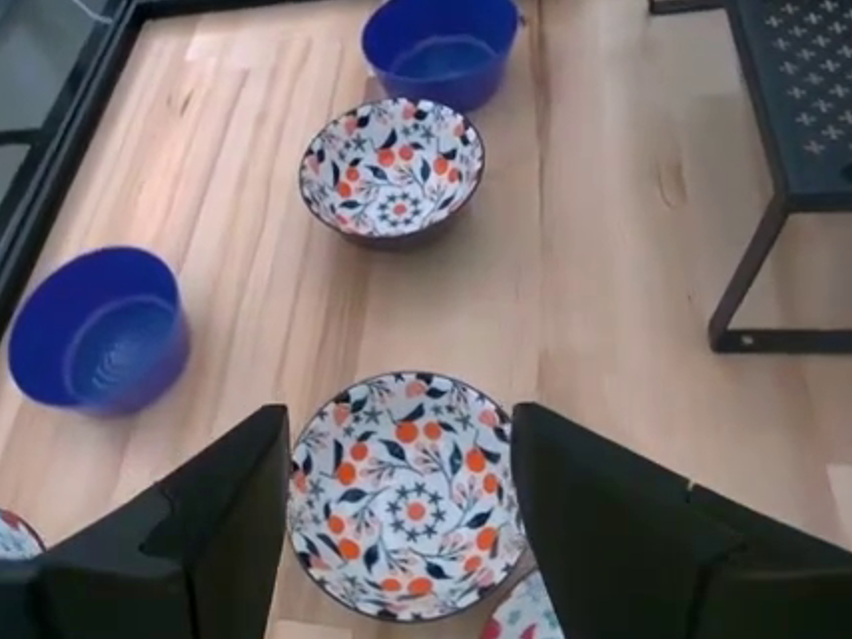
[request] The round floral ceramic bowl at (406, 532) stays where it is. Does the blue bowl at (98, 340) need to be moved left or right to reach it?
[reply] right
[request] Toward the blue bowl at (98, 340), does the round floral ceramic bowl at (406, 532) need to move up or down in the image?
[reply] up
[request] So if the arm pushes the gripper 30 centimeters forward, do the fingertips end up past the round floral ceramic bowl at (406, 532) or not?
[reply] Yes.
